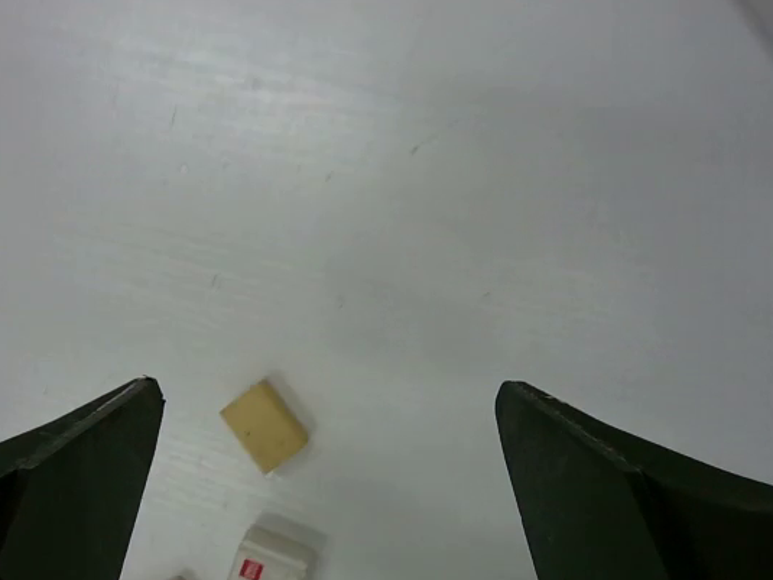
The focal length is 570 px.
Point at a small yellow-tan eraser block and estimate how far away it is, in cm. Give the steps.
Position in the image: (270, 434)
Endpoints: (241, 394), (288, 457)
Span in the image = sqrt((288 - 241)^2 + (457 - 394)^2) = 79 px
True span ≈ 3.2 cm
Distance from the camera = focal length * true span / span in the image = 570 * 3.2 / 79 = 23.1 cm
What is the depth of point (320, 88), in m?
0.24
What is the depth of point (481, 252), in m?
0.23
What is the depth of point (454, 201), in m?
0.23
